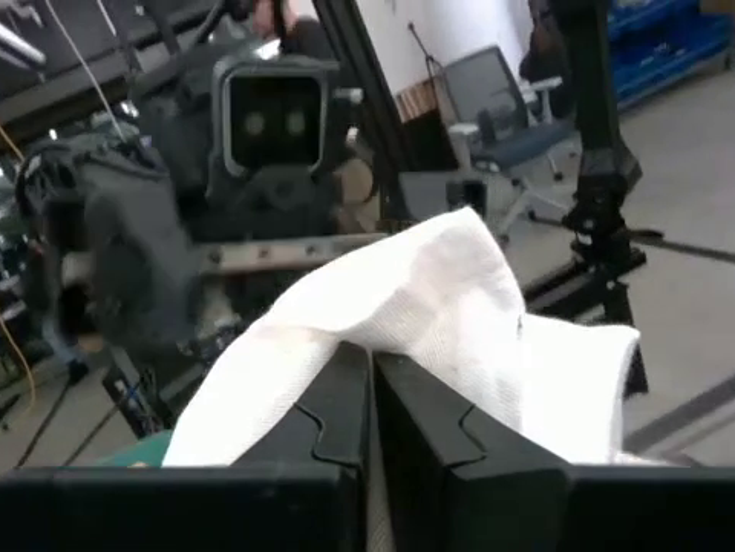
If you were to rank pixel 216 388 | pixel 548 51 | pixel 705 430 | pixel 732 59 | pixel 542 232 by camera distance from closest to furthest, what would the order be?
1. pixel 216 388
2. pixel 705 430
3. pixel 542 232
4. pixel 548 51
5. pixel 732 59

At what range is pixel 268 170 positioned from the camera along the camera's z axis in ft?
0.73

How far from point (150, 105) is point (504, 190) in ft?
12.20

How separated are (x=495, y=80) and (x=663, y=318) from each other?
6.500ft

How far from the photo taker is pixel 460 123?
3.38 metres

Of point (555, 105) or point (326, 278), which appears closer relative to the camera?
point (326, 278)

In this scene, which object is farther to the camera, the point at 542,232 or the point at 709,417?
the point at 542,232

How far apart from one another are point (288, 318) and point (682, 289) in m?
2.42

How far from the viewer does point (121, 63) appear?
148.73 inches

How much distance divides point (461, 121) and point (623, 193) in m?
2.99

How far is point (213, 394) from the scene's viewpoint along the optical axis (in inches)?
4.28

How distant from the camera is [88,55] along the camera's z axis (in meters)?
3.70

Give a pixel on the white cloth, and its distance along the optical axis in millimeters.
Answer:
(362, 331), 99 millimeters

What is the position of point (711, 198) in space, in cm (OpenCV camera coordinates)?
(179.6, -40.6, 274.6)

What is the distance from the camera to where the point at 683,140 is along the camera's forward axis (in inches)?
144.76

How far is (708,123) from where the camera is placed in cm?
380.9

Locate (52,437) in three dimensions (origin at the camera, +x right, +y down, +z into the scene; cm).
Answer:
(-200.5, 103.0, 297.5)

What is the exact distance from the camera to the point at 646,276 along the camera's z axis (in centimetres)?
232.7
